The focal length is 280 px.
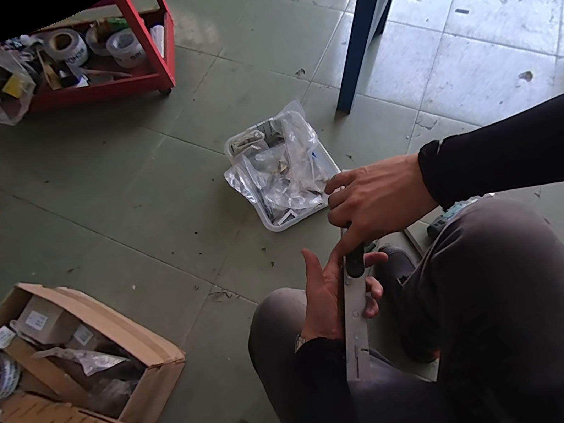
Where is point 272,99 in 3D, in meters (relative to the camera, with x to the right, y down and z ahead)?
(-0.038, -0.424, 1.073)

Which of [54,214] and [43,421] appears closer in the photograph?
[43,421]

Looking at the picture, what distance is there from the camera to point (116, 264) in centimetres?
86.6

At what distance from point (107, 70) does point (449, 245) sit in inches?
51.32

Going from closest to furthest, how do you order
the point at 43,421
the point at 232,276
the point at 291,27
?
the point at 43,421
the point at 232,276
the point at 291,27

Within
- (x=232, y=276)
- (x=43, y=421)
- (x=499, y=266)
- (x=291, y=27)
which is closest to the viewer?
(x=499, y=266)

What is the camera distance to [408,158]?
310 millimetres

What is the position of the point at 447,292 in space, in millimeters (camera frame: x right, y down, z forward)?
(234, 115, 402)

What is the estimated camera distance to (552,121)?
0.234 m

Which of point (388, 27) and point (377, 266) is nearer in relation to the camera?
point (377, 266)

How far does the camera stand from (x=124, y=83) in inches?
40.76

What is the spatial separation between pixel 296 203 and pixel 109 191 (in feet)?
2.156

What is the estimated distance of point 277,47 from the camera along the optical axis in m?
1.157

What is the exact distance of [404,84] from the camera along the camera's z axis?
106.6cm

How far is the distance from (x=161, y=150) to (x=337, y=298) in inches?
34.27

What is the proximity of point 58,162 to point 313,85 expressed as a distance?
3.221 feet

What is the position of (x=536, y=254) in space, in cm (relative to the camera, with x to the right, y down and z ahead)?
(29.5, 5.0, 32.8)

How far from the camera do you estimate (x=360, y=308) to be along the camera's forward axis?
39.8 cm

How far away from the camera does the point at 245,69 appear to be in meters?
1.136

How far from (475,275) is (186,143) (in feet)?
3.059

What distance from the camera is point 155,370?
60.3 cm

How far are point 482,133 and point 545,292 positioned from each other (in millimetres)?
219
